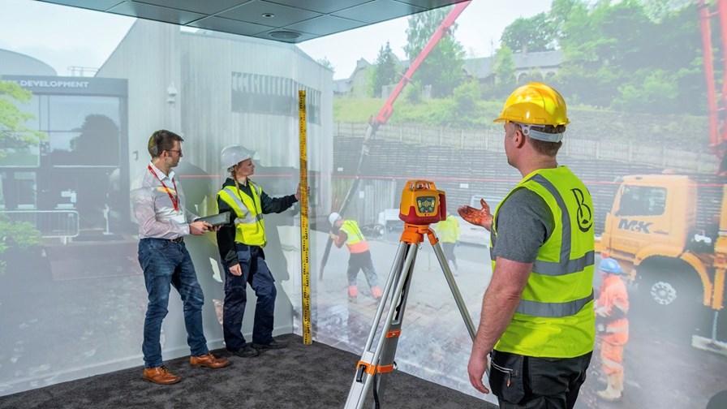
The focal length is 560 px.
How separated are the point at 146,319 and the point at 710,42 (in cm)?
336

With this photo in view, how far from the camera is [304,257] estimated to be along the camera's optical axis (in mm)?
4348

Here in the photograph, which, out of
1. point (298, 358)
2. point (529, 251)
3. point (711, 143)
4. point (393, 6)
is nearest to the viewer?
point (529, 251)

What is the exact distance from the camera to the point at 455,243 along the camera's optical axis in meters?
3.39

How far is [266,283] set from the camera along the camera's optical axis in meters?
4.14

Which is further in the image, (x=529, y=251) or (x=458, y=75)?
(x=458, y=75)

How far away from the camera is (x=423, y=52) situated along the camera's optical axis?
11.3 feet

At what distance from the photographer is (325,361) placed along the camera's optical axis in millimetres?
3904

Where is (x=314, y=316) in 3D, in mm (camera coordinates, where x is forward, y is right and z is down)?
(4434, -390, 893)

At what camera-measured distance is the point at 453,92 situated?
10.8 feet

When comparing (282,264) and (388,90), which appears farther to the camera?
(282,264)

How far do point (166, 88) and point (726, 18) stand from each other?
3.24 meters

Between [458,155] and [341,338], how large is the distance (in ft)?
5.71

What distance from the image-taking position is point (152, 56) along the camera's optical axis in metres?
3.75

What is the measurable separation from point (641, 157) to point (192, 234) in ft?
8.55

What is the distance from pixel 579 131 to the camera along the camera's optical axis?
2785mm

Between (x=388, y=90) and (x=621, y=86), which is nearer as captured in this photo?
(x=621, y=86)

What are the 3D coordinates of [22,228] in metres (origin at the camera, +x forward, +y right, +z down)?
(3.35, -2.04, 0.14)

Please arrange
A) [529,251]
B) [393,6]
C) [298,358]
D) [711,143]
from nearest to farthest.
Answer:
[529,251], [711,143], [393,6], [298,358]

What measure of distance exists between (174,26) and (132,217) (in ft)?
4.34

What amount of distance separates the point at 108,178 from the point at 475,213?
8.47ft

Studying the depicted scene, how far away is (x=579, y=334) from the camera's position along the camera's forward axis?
157cm

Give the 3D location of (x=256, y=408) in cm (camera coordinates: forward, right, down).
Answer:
(315, -60, 115)
